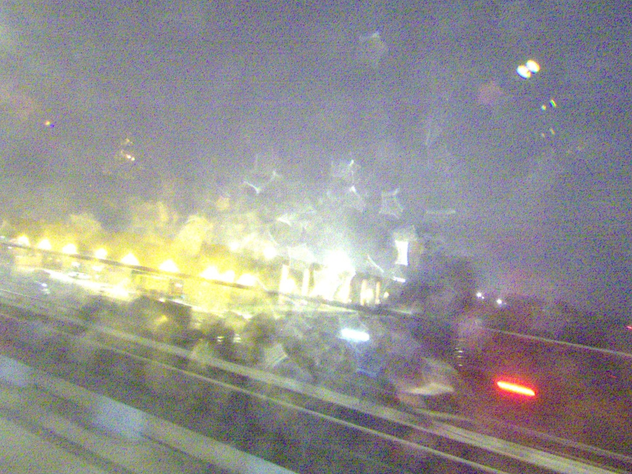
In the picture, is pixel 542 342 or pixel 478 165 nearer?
pixel 478 165

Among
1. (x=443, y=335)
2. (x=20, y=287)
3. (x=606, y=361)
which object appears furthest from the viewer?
(x=20, y=287)

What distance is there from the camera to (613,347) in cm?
432

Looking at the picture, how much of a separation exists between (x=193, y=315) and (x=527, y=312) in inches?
166

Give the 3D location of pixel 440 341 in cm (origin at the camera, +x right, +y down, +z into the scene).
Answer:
(98, 80, 379)

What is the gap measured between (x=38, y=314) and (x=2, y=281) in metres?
1.53

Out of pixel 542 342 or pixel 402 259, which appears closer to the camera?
pixel 402 259

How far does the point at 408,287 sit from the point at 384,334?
498mm

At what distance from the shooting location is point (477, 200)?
3.84 m

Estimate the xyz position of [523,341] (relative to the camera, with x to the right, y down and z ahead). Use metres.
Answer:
(1.96, 0.96, 4.58)

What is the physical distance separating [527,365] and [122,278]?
552 cm

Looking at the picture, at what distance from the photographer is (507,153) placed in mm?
3607

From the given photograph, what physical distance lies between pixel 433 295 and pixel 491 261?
53 centimetres

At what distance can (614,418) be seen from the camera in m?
52.6

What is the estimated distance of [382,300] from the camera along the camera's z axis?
389cm

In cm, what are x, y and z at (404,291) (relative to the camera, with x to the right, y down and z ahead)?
(71, 42, 383)

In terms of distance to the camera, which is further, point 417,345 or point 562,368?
point 562,368

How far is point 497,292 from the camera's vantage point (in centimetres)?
368

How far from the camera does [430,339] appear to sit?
12.5 ft

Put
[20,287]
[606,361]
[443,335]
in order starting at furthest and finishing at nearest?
[20,287] > [606,361] > [443,335]

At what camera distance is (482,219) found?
3820mm

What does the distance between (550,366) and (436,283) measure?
1544mm

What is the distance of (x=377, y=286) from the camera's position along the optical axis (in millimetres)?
3854
